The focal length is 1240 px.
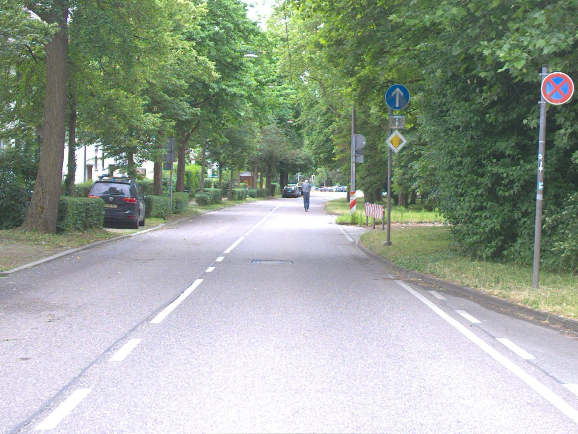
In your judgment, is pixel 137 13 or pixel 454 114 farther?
pixel 137 13

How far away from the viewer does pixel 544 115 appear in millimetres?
19976

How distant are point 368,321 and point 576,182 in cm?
695

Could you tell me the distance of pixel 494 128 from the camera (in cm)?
2079

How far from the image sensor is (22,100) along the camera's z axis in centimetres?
3098

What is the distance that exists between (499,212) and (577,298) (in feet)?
17.3

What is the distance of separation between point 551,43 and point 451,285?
4.68 m

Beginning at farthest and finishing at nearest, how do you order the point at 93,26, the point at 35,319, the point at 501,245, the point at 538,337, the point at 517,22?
the point at 93,26 → the point at 501,245 → the point at 517,22 → the point at 35,319 → the point at 538,337

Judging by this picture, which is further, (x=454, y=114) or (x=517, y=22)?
(x=454, y=114)

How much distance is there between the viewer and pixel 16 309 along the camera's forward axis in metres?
15.6

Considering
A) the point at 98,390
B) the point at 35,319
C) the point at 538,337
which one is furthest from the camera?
the point at 35,319

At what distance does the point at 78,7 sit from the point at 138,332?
16.5 m

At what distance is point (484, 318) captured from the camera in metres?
15.1

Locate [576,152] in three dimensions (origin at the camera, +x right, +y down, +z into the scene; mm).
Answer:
(4580, -1015, 19698)

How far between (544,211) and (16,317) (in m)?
9.12

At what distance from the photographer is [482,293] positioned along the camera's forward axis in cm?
1780

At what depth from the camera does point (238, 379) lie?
1003 centimetres

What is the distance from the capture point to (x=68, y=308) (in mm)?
15729

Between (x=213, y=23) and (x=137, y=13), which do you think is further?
(x=213, y=23)

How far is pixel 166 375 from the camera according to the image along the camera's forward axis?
10.2 metres

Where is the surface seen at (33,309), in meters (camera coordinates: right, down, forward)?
(-3.22, 1.15, 15.61)

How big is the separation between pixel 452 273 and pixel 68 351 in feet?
32.4

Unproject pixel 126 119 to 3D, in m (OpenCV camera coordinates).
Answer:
(-4.91, -2.93, 37.48)
